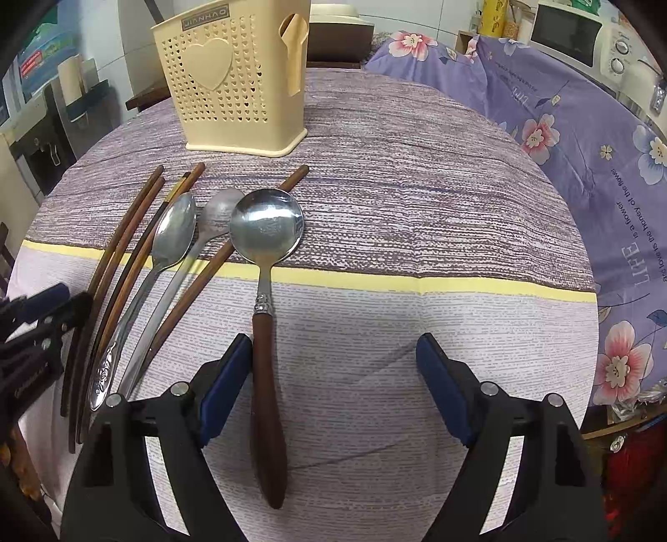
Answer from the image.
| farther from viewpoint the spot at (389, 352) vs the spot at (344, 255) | spot at (344, 255) |
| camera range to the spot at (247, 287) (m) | 0.139 |
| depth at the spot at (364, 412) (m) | 0.103 |
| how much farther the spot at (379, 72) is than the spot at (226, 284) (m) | 0.410 |
